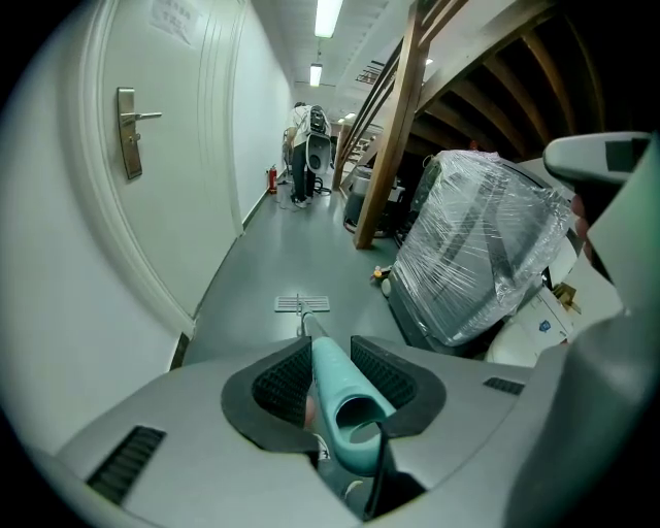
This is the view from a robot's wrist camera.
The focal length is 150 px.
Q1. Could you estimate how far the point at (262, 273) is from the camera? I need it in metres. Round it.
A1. 1.3 meters.

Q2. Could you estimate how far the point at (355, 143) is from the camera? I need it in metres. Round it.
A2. 2.2 meters.

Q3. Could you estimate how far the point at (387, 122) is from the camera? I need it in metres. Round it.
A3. 1.0 meters.

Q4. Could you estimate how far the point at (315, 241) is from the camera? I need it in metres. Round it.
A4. 1.8 meters.

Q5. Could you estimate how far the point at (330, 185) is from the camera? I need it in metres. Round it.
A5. 3.7 meters.

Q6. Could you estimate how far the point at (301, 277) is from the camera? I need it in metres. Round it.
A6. 1.4 meters.

